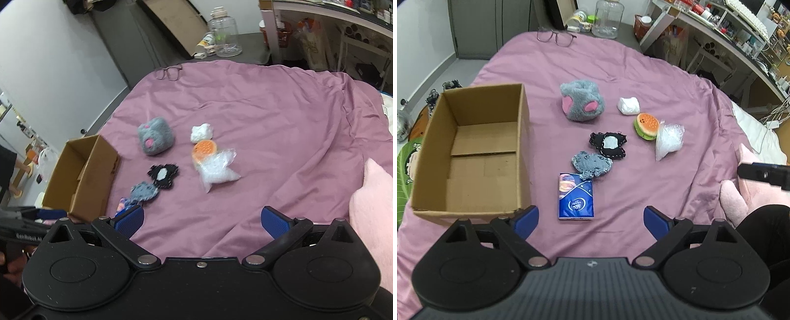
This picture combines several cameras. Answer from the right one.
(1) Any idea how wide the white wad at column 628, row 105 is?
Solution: 5.0 cm
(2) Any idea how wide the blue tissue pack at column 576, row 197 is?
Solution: 5.0 cm
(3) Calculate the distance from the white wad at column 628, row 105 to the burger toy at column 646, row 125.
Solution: 6.6 cm
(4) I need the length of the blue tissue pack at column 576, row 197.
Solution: 7.1 cm
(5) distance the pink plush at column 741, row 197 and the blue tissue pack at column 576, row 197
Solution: 38.0 cm
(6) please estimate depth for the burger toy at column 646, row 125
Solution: 34.3 cm
